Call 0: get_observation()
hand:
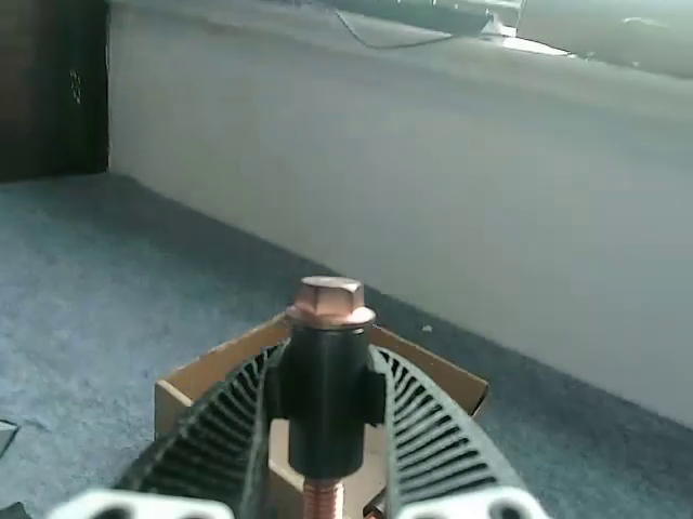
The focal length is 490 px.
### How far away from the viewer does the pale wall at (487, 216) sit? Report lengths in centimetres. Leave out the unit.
45.8

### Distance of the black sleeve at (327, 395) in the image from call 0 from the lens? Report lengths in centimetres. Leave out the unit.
11.2

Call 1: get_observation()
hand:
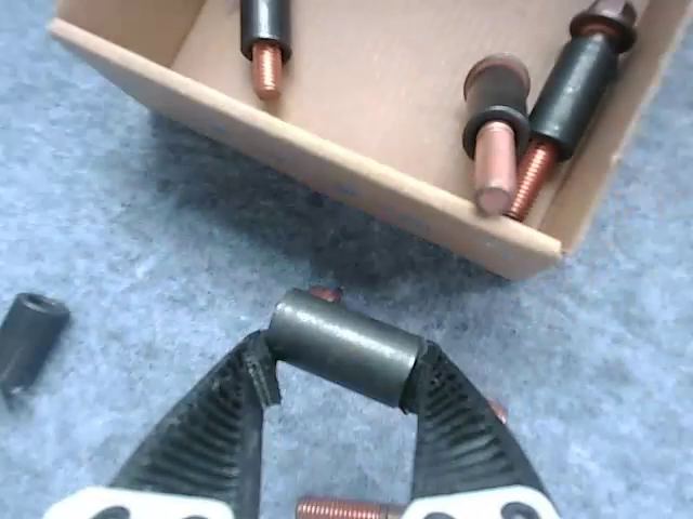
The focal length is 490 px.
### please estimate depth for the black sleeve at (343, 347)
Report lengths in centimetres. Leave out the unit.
11.2

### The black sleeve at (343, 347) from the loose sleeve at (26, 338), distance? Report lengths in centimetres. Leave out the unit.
12.3

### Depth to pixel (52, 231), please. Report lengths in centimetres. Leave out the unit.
18.6

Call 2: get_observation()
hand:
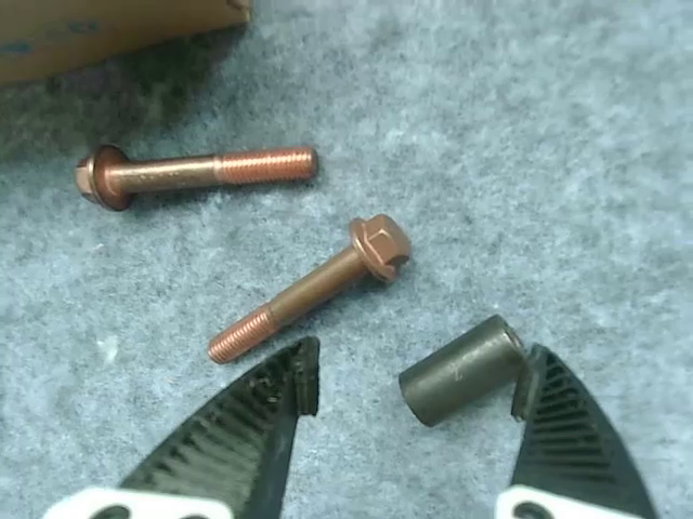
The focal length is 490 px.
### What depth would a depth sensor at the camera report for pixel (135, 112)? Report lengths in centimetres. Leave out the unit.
15.8

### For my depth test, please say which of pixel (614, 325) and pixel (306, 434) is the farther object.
pixel (306, 434)

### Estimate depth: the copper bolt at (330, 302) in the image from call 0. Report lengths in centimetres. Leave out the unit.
11.2

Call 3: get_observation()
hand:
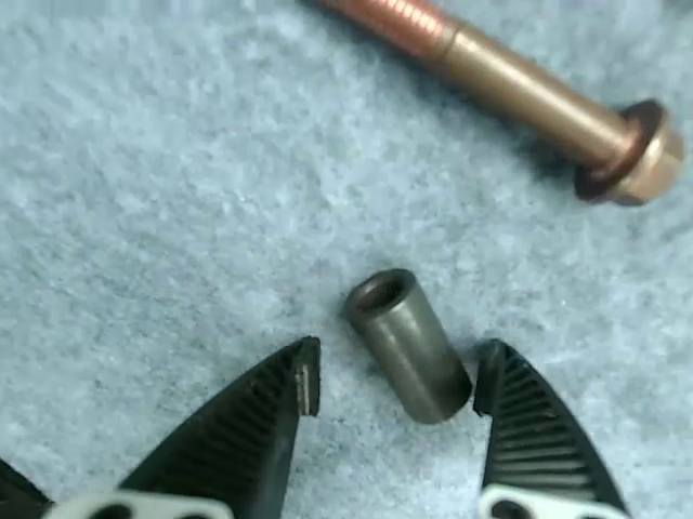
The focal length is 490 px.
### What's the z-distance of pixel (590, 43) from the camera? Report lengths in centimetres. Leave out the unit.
8.8

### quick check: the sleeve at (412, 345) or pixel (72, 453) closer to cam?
sleeve at (412, 345)

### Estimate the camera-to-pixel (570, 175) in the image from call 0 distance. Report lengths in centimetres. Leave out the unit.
41.3

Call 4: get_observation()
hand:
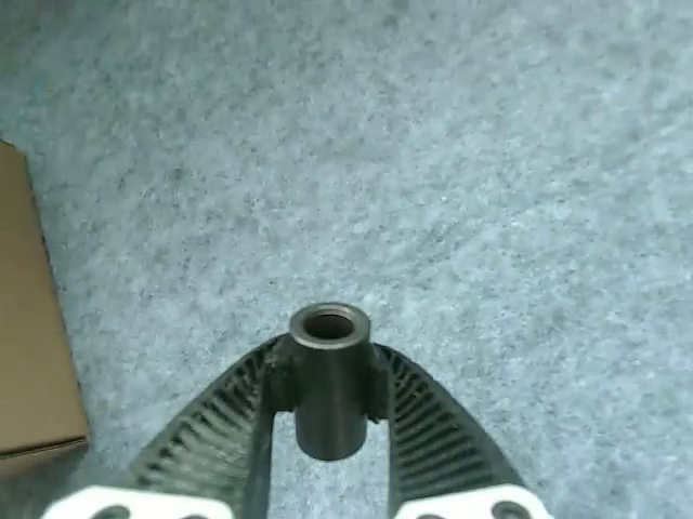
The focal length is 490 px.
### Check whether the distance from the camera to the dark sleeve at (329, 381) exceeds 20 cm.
No.

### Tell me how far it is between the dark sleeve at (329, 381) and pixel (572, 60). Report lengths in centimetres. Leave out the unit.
15.1

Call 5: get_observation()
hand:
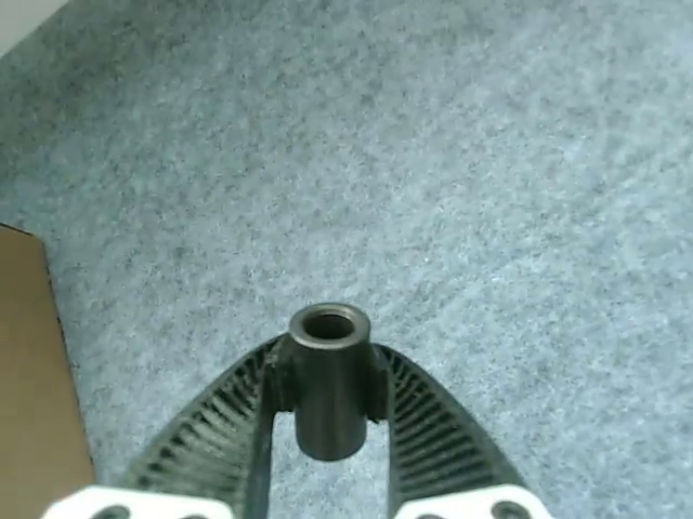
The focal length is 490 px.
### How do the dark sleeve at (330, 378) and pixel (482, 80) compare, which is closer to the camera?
dark sleeve at (330, 378)

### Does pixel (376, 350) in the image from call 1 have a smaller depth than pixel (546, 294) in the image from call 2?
Yes.

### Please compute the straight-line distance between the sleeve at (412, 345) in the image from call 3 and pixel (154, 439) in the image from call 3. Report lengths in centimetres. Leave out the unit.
8.7

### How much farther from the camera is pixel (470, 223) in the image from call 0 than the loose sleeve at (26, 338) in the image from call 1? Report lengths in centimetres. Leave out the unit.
30.2

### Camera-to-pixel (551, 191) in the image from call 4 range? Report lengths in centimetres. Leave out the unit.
17.3

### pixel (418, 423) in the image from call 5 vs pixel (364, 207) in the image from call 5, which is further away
pixel (364, 207) in the image from call 5

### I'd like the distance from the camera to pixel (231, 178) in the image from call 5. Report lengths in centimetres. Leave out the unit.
23.5

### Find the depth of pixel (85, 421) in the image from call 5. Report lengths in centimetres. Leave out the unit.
22.5

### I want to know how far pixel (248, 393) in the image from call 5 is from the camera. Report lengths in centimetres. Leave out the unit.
10.1

